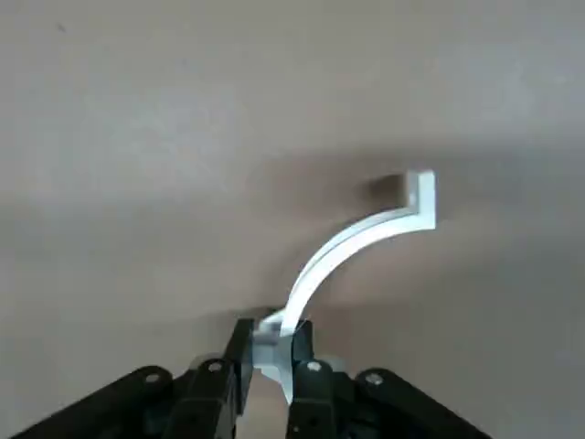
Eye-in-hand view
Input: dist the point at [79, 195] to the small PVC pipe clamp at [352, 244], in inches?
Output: 5.1
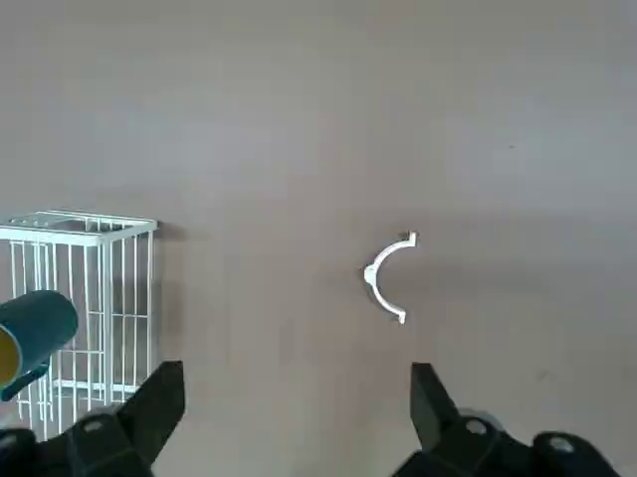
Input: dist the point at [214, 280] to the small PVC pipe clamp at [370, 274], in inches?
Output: 10.2
